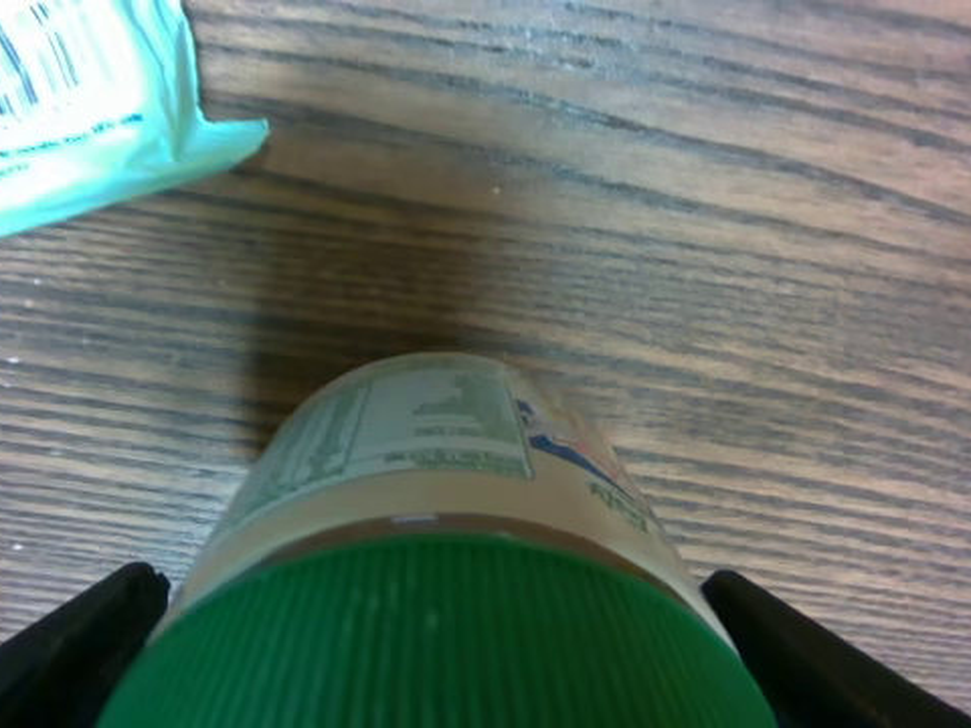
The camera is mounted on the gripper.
### In the wrist camera image, what side-to-side and up-down translation aligns the tool tip with the green-lidded jar @ (439, 583)? Answer in a sentence.
Slide 0.0 inches to the left and 1.2 inches up.

### What is the projected distance from the fingertips to the barcode label @ (3, 67) along the approach direction? Tell me briefly.
Estimated 0.7 inches.

### Left or right of the gripper: the barcode label @ (3, 67)? Tell me briefly.
Confirmed: left.

